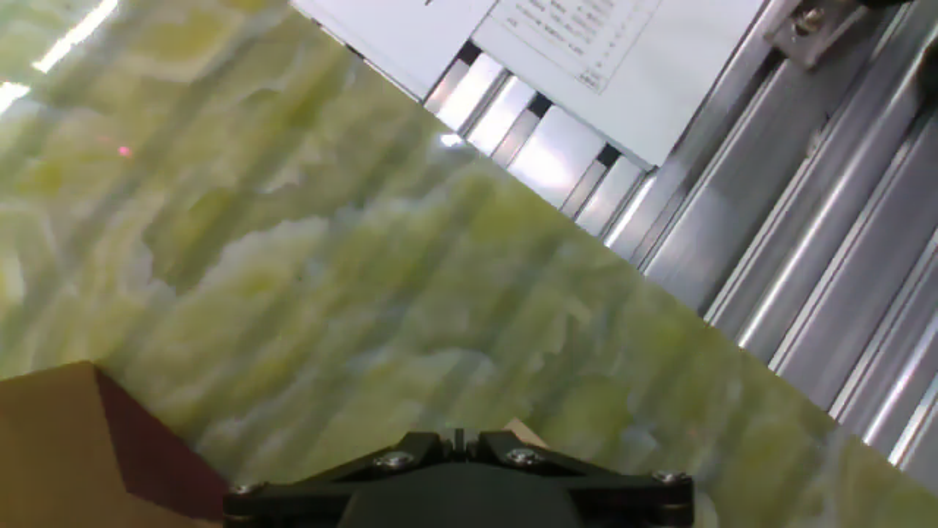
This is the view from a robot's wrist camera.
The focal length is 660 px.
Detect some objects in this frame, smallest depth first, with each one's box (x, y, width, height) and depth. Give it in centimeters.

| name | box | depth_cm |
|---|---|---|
| brown cardboard box | [0, 362, 227, 166] | 21.7 |
| small beige object | [504, 418, 44, 31] | 30.0 |
| white printed paper | [473, 0, 289, 164] | 31.8 |

